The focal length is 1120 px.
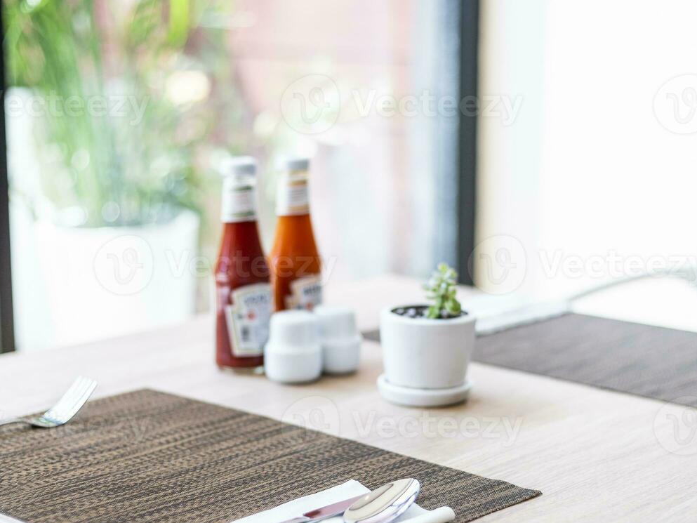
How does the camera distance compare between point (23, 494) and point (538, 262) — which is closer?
point (23, 494)

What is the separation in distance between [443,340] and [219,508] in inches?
13.7

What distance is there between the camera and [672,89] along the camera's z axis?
237 centimetres

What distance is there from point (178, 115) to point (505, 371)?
1291mm

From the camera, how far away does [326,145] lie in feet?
8.62

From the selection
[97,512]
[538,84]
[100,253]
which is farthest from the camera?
[538,84]

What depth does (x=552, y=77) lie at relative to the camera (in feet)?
8.63

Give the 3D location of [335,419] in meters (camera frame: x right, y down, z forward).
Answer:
(-0.01, 0.15, 1.08)

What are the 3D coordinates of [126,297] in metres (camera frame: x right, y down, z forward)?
(-0.44, 0.07, 2.20)

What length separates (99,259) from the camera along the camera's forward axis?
2.17 m

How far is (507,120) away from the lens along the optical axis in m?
2.74

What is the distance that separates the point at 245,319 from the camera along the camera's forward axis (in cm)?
122

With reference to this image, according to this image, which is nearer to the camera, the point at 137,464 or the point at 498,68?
the point at 137,464

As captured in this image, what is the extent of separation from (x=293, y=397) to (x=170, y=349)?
25 cm

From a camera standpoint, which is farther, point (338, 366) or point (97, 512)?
point (338, 366)

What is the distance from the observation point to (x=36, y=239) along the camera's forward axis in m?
2.03

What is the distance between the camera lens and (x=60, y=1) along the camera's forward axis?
2.07 m

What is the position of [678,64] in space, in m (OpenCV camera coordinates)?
(0.69, -0.41, 2.34)

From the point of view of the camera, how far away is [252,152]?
2510 mm

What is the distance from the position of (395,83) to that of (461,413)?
173 centimetres

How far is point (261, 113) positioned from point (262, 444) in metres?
1.61

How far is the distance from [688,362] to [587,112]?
1353 millimetres

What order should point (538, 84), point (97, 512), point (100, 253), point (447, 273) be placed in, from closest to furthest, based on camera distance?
point (97, 512) → point (447, 273) → point (100, 253) → point (538, 84)
